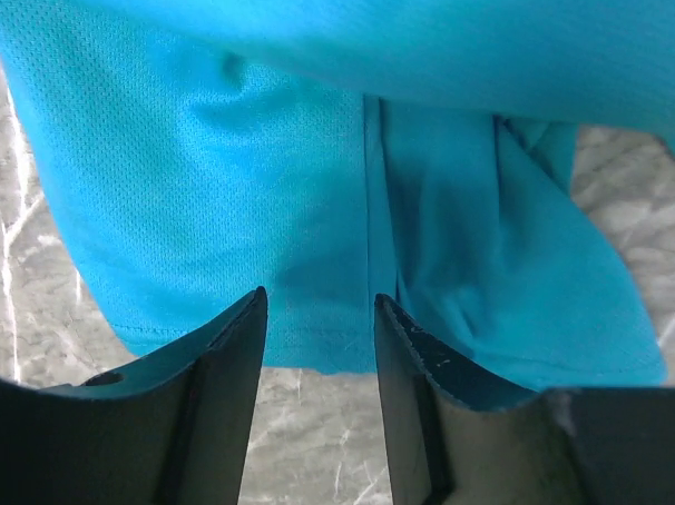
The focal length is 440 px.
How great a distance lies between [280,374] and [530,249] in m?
0.123

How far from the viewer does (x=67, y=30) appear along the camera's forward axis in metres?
0.131

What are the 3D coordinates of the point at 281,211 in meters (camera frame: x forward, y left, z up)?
(0.156, 0.020, 0.014)

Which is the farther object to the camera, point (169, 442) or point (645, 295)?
point (645, 295)

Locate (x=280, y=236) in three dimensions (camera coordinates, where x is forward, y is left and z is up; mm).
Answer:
(159, 21, 6)

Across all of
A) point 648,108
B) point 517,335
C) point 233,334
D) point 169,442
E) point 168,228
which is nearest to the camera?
point 169,442

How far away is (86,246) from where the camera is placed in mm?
162

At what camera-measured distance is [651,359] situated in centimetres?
17.7

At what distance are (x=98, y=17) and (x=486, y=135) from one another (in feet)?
0.425

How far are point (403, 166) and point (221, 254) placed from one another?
7.4 cm

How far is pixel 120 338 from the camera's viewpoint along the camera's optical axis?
182 mm

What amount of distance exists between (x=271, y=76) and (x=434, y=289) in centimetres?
9.9

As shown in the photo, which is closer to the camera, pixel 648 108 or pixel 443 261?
pixel 648 108

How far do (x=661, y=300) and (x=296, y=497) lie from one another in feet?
0.679

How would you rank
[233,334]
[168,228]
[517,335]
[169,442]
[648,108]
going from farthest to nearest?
[517,335] > [168,228] > [648,108] > [233,334] > [169,442]

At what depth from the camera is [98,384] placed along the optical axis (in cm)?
7.1

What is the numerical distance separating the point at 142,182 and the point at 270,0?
0.076 metres

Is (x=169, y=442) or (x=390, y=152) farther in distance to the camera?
(x=390, y=152)

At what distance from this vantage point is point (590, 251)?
0.162 m

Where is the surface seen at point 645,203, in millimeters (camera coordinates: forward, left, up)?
(170, -121, 19)

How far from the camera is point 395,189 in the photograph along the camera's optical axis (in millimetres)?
158

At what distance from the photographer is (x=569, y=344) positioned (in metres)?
0.176

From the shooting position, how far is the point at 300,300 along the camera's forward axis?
6.62 inches
